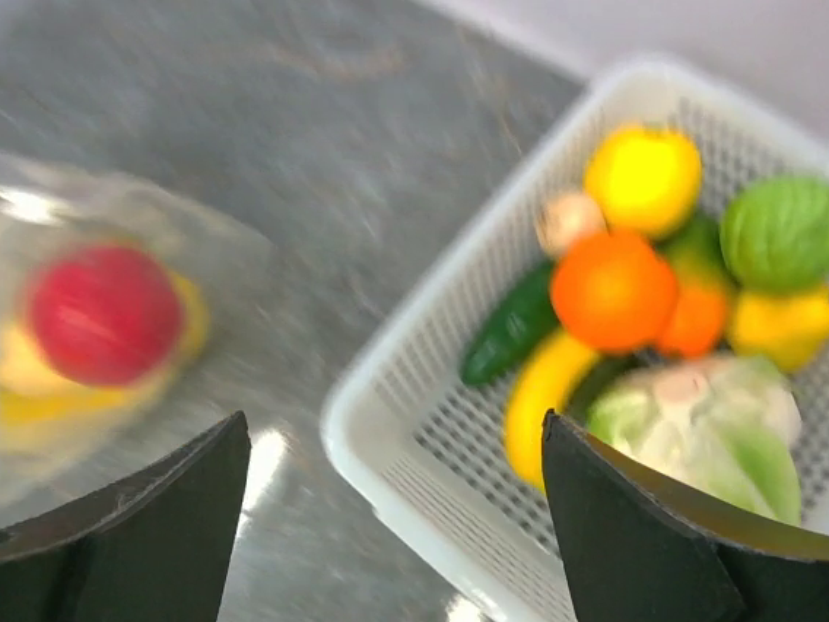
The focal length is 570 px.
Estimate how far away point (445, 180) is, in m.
0.480
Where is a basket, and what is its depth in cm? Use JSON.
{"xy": [377, 467], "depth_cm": 33.7}
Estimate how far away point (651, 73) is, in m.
0.378
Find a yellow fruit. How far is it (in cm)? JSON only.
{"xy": [641, 175], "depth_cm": 37.2}
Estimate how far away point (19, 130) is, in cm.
50.5
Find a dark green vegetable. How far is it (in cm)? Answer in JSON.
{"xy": [514, 329], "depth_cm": 40.4}
